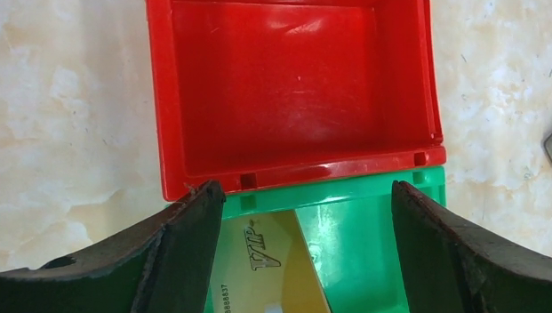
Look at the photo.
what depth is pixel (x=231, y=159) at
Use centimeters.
24.1 cm.

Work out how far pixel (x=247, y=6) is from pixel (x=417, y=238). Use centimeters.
18.6 cm.

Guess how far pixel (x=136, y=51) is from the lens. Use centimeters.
22.7 cm.

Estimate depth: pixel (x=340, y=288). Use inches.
10.5 in.

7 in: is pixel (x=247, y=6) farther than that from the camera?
Yes.

